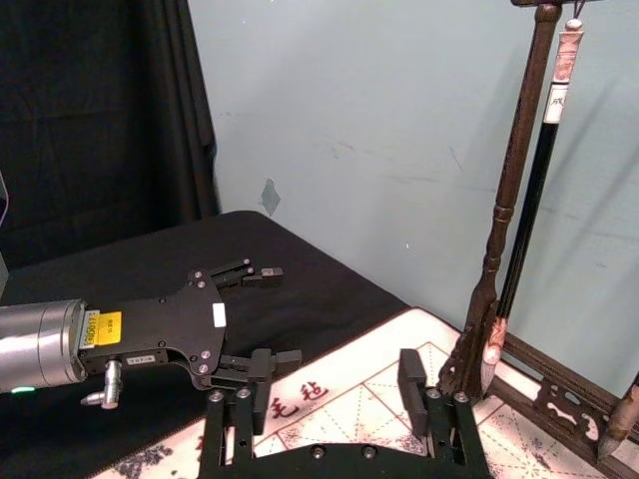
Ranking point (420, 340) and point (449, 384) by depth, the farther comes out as point (420, 340).
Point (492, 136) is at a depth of thirty-seven centimetres.
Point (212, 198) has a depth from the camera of ninety centimetres.
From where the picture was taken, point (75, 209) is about seventy-four centimetres away.
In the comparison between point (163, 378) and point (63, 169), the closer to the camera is point (163, 378).
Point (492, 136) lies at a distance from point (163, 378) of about forty-one centimetres.
